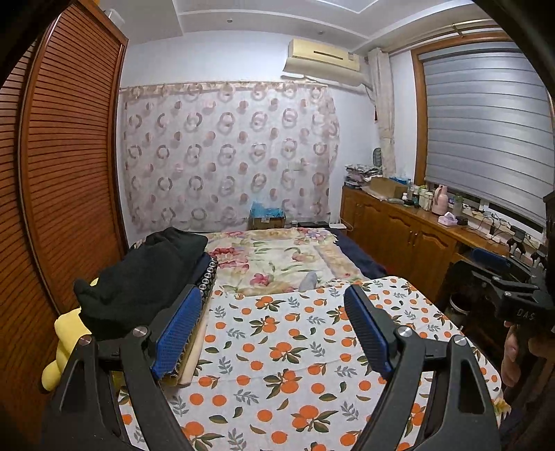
- distance from camera to the spot at (145, 106): 145cm
- range to the spot at (282, 159): 197cm
- the spot at (126, 155) depth (from camera): 157cm
- the spot at (255, 161) distance to camera: 193cm
- the spot at (196, 200) distance to camera: 193cm
